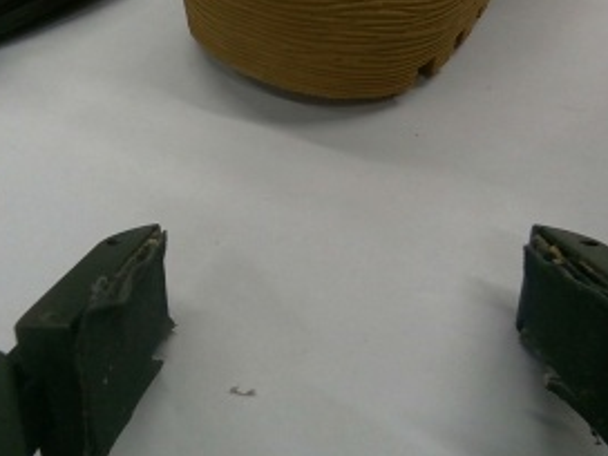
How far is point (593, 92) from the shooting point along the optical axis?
0.145 metres

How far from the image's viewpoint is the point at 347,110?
0.463 feet

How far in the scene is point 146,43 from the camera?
15.9 centimetres

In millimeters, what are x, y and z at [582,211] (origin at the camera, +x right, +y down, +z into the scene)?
(69, -4, 121)

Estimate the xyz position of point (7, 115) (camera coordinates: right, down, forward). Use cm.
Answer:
(-8.7, -3.3, 14.1)

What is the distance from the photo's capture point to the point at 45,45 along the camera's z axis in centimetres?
15.9

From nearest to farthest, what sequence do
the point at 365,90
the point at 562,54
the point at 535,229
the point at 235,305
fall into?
the point at 535,229 < the point at 235,305 < the point at 365,90 < the point at 562,54

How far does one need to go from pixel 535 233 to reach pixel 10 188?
0.124 metres

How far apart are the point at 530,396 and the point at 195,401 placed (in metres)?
0.066

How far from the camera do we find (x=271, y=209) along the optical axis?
0.122 metres

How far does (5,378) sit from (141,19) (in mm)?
144

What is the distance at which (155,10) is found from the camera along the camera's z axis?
0.556 feet

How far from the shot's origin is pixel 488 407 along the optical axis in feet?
0.311

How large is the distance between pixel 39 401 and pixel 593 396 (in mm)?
77

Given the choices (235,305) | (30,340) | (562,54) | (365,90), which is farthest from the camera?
(562,54)

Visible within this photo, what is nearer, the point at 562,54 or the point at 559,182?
the point at 559,182

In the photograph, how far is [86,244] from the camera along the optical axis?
11.6 centimetres

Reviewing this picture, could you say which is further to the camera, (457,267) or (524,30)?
(524,30)

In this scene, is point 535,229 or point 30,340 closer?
point 30,340

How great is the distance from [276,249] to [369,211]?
25 mm

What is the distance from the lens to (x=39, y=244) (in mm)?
116

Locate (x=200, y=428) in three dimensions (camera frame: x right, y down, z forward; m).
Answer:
(-0.020, 0.038, 0.093)

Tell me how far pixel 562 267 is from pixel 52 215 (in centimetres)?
11.3
